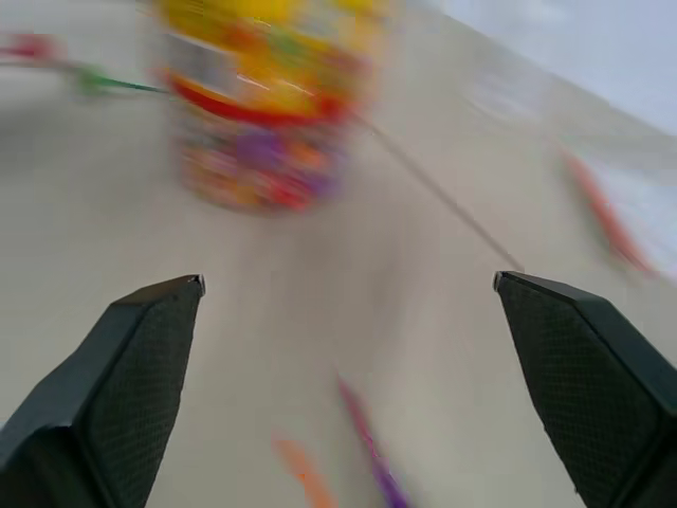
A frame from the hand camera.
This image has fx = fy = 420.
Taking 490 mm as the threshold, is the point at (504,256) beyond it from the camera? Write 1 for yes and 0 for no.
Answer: 0
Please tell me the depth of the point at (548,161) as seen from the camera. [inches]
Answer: It's 14.5 in away.
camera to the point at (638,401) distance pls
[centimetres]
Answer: It's 5.8 cm away.
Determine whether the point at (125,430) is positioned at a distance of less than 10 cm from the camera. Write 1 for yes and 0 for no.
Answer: 1
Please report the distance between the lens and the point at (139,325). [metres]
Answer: About 0.069 m.
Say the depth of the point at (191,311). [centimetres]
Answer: The camera is 9.5 cm from the point at (191,311).
